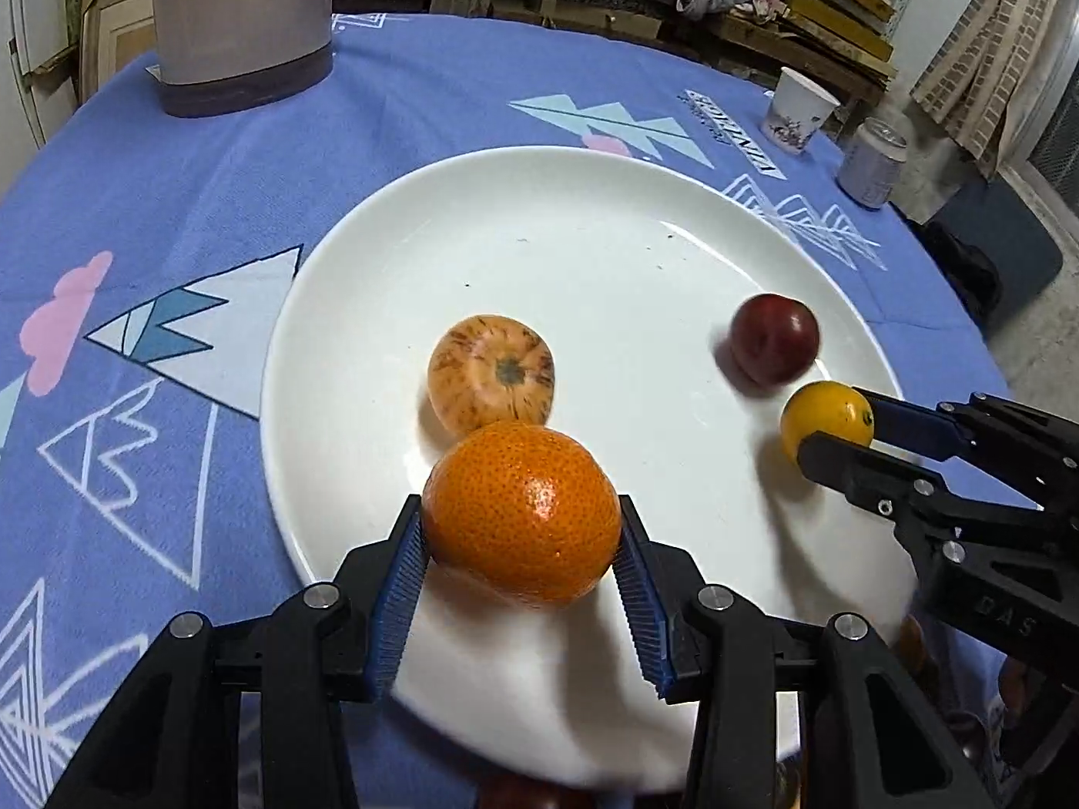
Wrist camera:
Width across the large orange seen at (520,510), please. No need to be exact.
0.04 meters
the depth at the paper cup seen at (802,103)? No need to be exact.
0.36 meters
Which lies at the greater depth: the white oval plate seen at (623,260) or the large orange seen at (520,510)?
the white oval plate
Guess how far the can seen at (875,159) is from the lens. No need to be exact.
0.34 meters
